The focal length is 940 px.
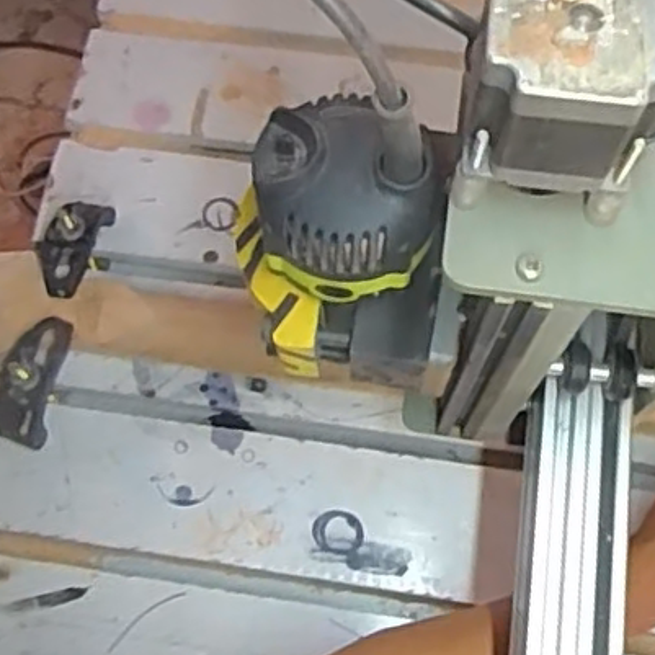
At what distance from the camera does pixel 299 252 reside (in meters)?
0.374

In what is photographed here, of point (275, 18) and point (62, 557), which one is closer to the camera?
point (62, 557)

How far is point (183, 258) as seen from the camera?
68.2 centimetres

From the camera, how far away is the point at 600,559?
40.1 centimetres

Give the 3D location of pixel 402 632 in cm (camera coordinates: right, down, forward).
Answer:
(4.0, 16.1, 49.7)

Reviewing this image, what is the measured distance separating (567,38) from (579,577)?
235 millimetres

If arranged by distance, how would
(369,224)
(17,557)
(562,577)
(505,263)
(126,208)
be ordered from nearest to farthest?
(505,263) < (369,224) < (562,577) < (17,557) < (126,208)

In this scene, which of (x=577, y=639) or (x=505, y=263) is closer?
(x=505, y=263)

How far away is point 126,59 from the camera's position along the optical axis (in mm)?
737

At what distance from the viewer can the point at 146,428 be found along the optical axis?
25.06 inches

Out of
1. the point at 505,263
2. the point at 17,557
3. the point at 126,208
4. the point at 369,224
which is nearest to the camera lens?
the point at 505,263

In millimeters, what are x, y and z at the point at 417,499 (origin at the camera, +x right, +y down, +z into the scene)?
(59, 112, 616)

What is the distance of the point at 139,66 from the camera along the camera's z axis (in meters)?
0.736

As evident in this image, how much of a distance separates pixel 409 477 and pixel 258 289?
0.246 m

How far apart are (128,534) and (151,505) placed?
0.024m

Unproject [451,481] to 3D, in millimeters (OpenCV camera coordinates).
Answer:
(82, 101, 620)

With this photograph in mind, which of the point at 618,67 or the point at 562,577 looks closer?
the point at 618,67

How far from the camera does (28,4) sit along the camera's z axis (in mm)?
1721

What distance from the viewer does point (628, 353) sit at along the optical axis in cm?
41.1

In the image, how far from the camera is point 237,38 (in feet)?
2.438

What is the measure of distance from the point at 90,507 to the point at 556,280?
0.405m

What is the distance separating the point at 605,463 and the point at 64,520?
1.209ft

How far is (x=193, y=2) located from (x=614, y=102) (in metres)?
0.562
